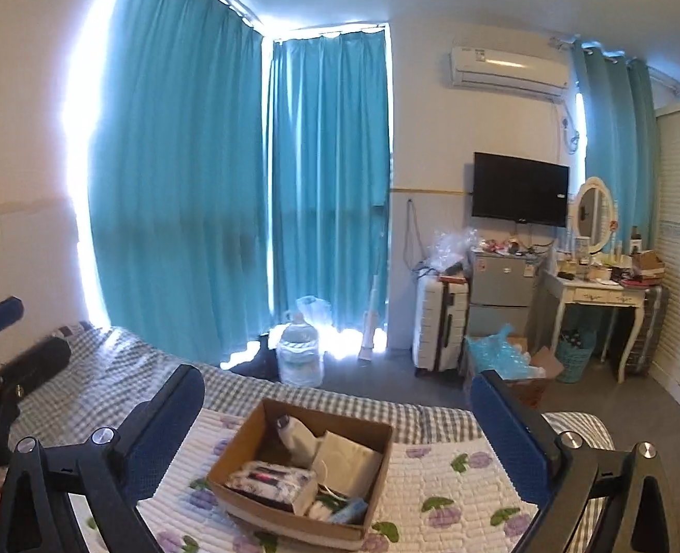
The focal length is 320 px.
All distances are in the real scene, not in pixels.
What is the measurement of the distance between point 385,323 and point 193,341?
1370 mm

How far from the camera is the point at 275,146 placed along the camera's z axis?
2236mm

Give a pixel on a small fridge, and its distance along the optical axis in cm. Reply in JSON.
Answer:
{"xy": [503, 285], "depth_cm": 170.9}

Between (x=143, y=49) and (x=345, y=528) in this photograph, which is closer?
(x=345, y=528)

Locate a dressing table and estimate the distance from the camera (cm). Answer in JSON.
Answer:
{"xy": [598, 301], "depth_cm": 149.7}

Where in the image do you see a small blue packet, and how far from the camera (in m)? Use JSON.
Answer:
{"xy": [350, 510], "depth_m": 0.356}

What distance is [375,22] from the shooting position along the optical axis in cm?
185.4

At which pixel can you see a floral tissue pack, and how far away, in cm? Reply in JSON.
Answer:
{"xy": [268, 482], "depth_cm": 36.3}

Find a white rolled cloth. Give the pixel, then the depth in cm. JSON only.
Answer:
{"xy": [300, 438], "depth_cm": 44.5}

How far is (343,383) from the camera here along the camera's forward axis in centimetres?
191.2

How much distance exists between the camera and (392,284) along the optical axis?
226.1 cm

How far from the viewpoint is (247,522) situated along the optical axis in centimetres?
36.5

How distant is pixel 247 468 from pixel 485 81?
2329 millimetres

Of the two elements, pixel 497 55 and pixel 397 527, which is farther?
pixel 497 55

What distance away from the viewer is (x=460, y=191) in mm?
1990

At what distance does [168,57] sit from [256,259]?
1.485 meters

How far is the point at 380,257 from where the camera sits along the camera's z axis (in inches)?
91.47

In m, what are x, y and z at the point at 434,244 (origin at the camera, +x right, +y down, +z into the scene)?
(0.643, -0.219, 2.113)

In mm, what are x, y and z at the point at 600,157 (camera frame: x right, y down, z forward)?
(1845, -842, 1581)

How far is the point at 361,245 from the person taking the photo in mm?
2333

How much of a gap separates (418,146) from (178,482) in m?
2.168

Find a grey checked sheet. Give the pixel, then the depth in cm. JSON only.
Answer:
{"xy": [96, 369], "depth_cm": 65.1}

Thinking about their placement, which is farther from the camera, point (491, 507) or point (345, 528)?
point (491, 507)
